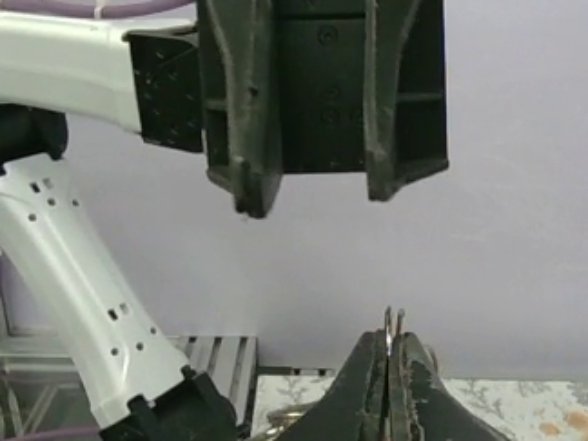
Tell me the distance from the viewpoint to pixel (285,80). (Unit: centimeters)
Seen from the camera, pixel (285,80) lies at a depth of 23.9cm.
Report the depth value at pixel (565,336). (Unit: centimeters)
In camera coordinates, pixel (565,336) has a depth of 84.5cm.
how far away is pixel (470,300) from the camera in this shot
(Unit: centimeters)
From the lens, pixel (470,300) is about 83.2cm away.
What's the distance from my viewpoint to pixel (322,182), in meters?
From the viewpoint of this photo, pixel (322,182) is 0.788m away.
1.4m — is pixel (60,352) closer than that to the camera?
Yep.
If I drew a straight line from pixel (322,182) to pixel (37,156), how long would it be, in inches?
The distance separating pixel (322,182) and pixel (37,156) is roughly 13.2in.
